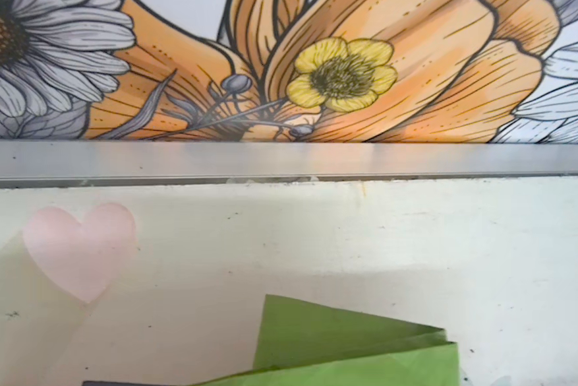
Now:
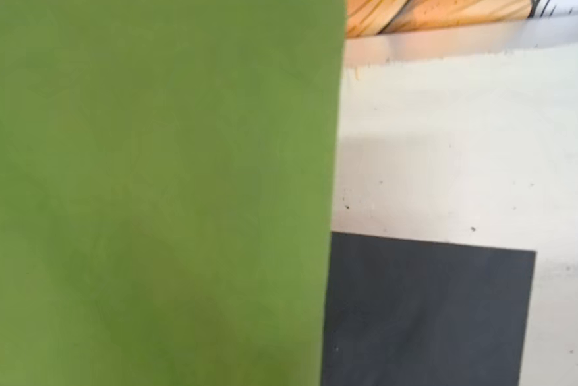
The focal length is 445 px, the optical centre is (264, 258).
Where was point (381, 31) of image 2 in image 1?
[370, 139]
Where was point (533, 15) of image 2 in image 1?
[491, 141]
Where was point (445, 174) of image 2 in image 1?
[445, 296]
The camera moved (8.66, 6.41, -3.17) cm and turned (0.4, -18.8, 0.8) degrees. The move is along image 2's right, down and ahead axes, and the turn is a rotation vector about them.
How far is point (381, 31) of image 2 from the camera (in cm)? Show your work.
Match in image 1: (370, 139)
Lens distortion: small, but non-square pixels can throw off triangulation
Estimated depth ≈ 29.1 cm
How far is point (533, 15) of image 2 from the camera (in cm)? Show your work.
Match in image 1: (491, 141)
Lens distortion: small, but non-square pixels can throw off triangulation
Estimated depth ≈ 28.2 cm
